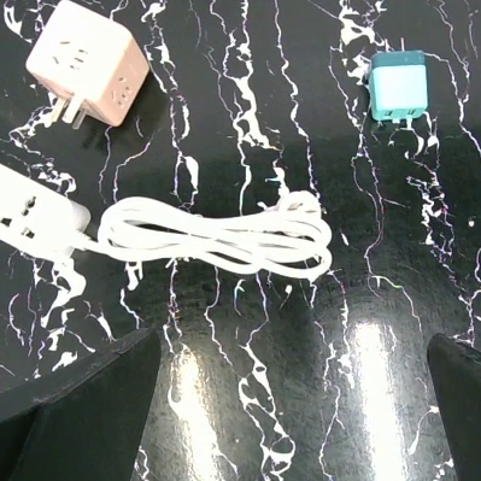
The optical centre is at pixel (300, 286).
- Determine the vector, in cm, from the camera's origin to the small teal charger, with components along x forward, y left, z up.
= [35.5, -7.5, 16.3]
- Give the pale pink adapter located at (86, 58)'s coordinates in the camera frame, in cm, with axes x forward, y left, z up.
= [32.2, 14.8, 15.8]
